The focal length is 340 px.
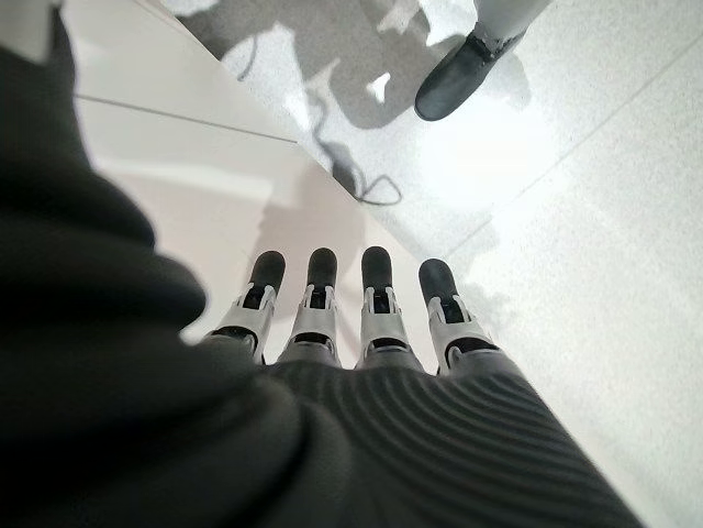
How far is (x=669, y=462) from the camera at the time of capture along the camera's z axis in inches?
20.38

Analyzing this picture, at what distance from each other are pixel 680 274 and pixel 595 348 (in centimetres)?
15.1

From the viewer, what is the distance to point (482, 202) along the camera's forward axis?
540mm

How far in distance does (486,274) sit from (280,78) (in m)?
0.46

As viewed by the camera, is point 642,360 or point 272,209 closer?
point 272,209

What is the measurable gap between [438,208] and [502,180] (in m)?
0.10

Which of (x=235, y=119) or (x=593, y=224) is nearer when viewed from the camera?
(x=235, y=119)

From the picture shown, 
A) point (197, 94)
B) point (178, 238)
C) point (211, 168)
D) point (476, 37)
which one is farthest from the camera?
point (476, 37)

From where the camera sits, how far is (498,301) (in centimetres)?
55.4

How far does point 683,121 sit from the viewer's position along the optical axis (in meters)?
0.47

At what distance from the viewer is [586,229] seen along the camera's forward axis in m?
0.52

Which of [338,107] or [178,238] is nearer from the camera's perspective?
[178,238]

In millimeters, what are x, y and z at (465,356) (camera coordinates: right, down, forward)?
(34, 28, 88)

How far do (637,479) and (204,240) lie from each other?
729 millimetres

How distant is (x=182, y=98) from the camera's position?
0.999 ft

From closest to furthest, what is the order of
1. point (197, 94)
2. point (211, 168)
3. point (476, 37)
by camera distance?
point (211, 168) → point (197, 94) → point (476, 37)

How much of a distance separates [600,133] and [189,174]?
55.3cm

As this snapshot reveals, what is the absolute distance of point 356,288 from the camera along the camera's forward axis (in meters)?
0.26

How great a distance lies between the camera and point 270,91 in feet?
1.91

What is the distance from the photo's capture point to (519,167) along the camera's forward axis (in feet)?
1.71

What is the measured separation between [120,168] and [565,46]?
57.7 cm

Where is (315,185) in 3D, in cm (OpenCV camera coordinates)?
(-1.4, -6.9, 40.4)

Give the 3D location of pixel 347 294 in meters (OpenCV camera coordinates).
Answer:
(0.014, 0.036, 0.247)
